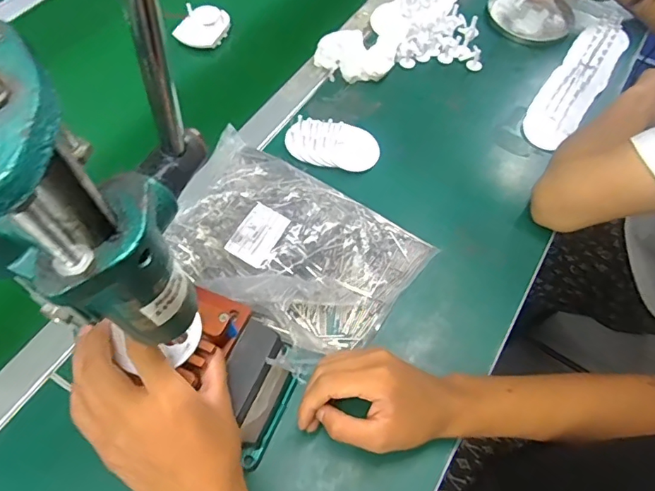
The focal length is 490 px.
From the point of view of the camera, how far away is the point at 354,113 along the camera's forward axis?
626mm

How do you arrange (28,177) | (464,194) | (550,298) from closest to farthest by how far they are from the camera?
(28,177) < (464,194) < (550,298)

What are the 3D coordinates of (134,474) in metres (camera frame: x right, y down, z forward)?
(-0.125, 0.150, 0.328)

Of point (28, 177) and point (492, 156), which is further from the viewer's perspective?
point (492, 156)

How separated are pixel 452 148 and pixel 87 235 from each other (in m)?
0.477

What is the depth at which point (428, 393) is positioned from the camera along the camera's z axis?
389 mm

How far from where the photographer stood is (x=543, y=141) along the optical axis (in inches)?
23.48

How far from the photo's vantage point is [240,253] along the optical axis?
48.4cm

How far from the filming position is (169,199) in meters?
0.280

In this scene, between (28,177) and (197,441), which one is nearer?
(28,177)

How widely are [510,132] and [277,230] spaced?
32.9cm

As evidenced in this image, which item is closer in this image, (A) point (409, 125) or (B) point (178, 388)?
(B) point (178, 388)

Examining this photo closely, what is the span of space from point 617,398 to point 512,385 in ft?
0.287

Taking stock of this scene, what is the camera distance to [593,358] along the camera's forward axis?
1.181m

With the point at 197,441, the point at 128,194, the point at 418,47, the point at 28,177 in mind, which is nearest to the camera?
the point at 28,177

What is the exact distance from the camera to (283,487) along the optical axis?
0.415 m

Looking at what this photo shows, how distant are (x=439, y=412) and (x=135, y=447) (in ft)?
0.735

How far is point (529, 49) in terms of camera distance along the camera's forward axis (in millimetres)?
672

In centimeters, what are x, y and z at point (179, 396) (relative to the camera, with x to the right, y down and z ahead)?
(-9.7, 10.0, 33.1)

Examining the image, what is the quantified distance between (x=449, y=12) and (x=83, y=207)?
2.165 ft

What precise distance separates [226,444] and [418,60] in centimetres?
55.2

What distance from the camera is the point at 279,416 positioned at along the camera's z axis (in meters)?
0.429

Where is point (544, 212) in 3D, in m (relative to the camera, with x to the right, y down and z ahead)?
(0.234, -0.035, 0.507)
